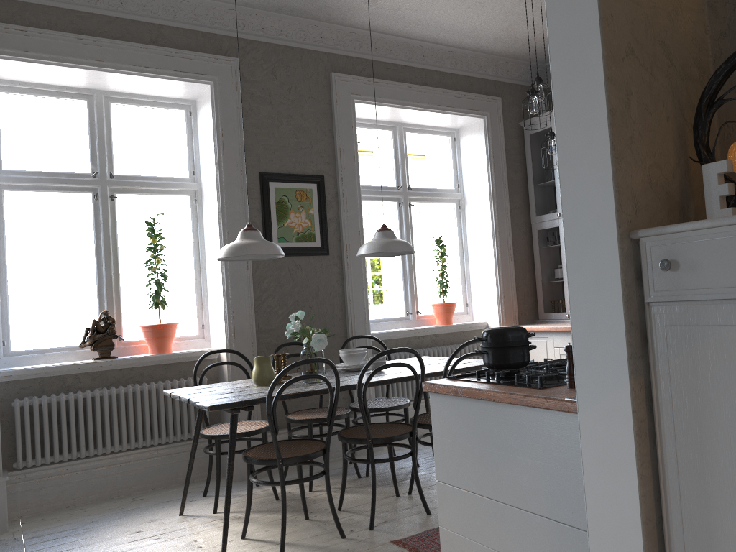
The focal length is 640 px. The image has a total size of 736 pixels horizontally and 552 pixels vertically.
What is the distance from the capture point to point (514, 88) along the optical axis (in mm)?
6080

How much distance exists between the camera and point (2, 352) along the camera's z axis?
13.2 ft

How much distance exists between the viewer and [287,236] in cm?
472

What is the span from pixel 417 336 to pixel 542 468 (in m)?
3.68

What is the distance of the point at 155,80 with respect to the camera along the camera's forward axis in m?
4.32

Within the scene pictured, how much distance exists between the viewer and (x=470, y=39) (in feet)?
17.5

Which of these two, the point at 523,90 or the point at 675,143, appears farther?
the point at 523,90

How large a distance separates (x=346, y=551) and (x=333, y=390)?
788mm

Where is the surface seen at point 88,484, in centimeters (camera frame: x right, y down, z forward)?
(-197, 134, 408)

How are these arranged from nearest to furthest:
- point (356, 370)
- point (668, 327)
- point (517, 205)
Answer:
1. point (668, 327)
2. point (356, 370)
3. point (517, 205)

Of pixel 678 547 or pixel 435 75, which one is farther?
pixel 435 75

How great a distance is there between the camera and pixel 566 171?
168 centimetres

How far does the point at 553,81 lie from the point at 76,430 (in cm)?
374

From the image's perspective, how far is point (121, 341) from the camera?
4.43 meters

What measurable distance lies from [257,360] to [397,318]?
217 centimetres

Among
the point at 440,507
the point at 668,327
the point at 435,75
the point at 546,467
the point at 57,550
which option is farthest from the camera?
the point at 435,75

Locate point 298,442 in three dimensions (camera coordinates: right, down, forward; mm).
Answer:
(-517, 889, 3401)

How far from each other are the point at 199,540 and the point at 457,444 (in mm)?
1795

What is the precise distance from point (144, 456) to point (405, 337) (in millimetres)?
2255

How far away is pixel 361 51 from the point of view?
517 centimetres

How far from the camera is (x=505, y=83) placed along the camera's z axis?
6023 millimetres

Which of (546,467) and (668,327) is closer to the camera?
(668,327)

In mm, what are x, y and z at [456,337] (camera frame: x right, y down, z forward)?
(549, 557, 5771)
